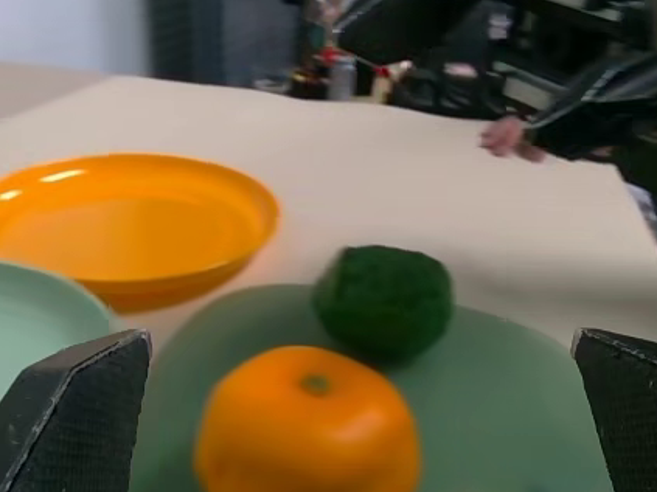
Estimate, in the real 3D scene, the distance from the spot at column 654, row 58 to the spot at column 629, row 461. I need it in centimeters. Around 15.7 cm.
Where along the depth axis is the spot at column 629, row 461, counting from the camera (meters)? Around 0.083 m.
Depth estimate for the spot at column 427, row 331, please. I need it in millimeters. Around 281 mm.
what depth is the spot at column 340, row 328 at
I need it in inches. Around 11.1 in.
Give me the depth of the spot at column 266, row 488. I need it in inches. Around 6.7 in.
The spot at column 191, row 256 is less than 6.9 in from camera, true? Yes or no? No.
